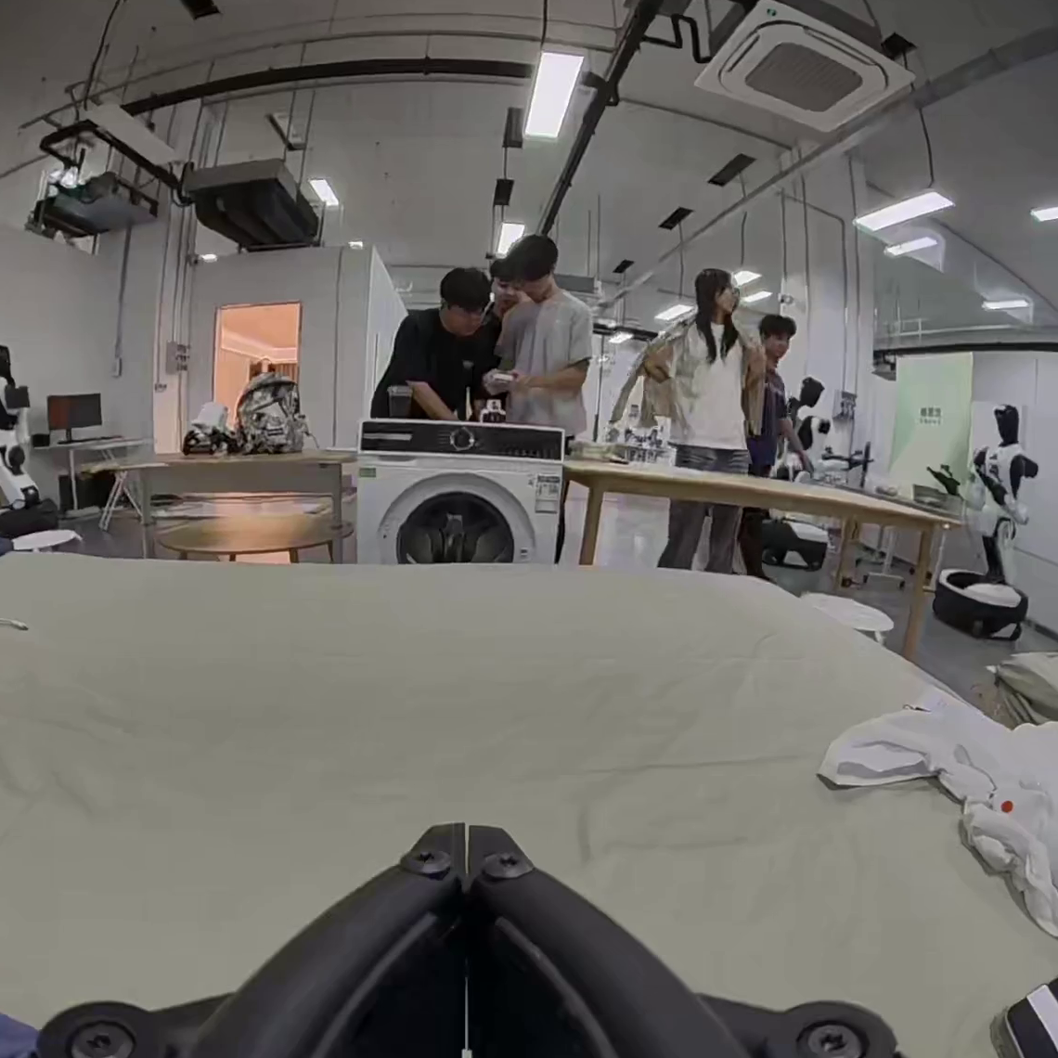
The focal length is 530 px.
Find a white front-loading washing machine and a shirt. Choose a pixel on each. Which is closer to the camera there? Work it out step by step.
White front-loading washing machine: pixel (449, 492), depth ≈ 147.2 cm
Shirt: pixel (437, 358), depth ≈ 195.0 cm
Depths: 147.2 < 195.0
Closer: white front-loading washing machine
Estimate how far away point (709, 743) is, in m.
0.443
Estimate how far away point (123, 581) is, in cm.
79.9
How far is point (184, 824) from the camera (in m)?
0.317
